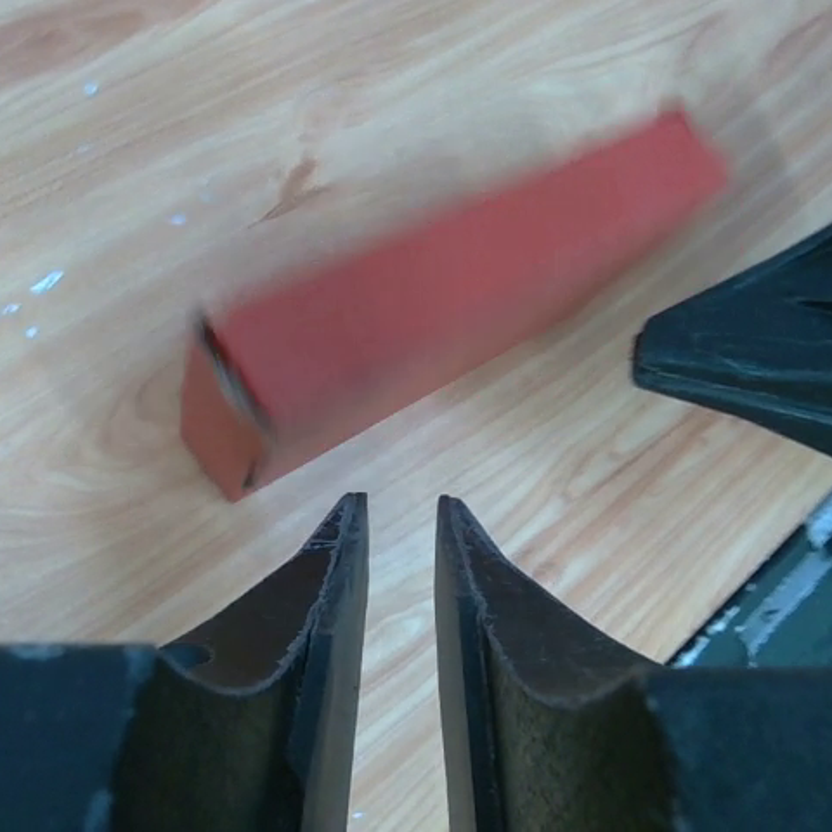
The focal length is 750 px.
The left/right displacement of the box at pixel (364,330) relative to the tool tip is 7 mm left.
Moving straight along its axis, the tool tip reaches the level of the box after 21 mm.
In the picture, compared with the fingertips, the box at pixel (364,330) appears higher.
